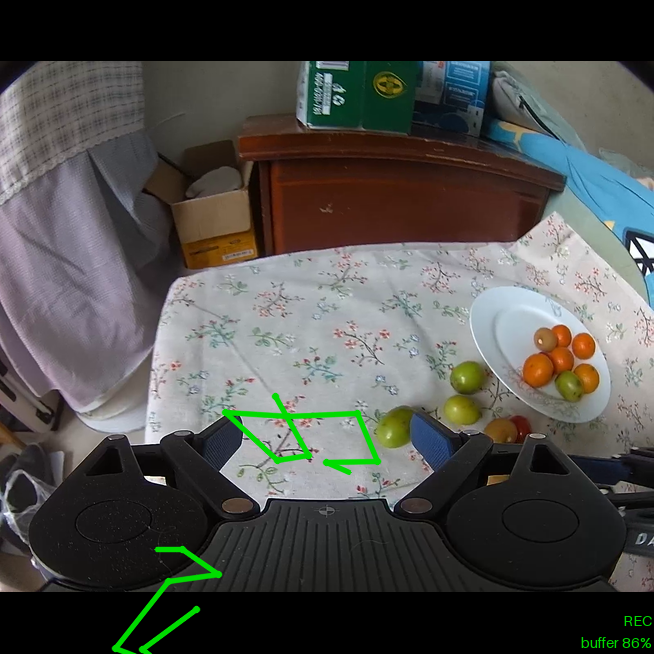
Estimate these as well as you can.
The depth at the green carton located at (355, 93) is 0.234 metres.
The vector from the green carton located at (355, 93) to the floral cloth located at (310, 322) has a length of 0.251 metres.
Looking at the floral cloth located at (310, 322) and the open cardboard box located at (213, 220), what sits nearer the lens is the floral cloth.
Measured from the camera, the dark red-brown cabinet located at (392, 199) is 0.347 metres away.
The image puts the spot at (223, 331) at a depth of 0.296 metres.
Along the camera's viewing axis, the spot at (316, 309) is 0.325 metres out.
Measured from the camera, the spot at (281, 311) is 0.320 metres away.
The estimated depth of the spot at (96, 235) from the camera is 0.307 metres.
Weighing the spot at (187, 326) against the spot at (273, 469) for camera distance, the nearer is the spot at (273, 469).
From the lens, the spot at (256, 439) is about 0.221 metres away.
